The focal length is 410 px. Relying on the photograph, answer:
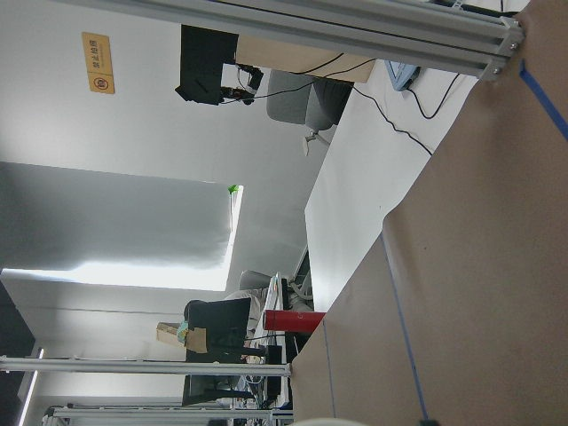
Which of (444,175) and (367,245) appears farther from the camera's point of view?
(367,245)

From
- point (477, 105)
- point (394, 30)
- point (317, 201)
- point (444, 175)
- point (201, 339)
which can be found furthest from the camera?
point (201, 339)

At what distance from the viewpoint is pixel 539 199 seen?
1.409ft

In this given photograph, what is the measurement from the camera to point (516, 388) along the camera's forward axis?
43.8 cm

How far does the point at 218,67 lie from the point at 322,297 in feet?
2.751

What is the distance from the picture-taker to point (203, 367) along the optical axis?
131.1cm

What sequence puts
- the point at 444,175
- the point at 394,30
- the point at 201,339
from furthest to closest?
1. the point at 201,339
2. the point at 444,175
3. the point at 394,30

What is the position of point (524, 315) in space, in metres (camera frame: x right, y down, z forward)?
(0.255, 0.111, 0.436)

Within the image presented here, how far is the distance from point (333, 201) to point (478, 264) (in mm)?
925

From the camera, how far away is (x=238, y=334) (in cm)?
222.0

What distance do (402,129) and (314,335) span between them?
61.4cm

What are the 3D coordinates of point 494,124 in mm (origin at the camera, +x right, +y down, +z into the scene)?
(258, -107, 504)

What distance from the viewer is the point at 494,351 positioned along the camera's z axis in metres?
0.475

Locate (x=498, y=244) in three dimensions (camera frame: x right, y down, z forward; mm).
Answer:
(251, 39, 482)

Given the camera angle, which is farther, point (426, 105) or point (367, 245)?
point (367, 245)

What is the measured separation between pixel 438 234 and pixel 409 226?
0.088 m

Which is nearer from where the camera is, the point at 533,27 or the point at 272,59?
the point at 533,27

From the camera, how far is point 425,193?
65.1 centimetres

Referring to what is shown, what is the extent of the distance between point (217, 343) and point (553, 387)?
6.581 ft

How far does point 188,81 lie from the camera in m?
1.208

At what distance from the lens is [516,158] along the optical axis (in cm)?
46.6

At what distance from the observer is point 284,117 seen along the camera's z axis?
2.530 metres

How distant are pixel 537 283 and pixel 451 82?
1.619 ft
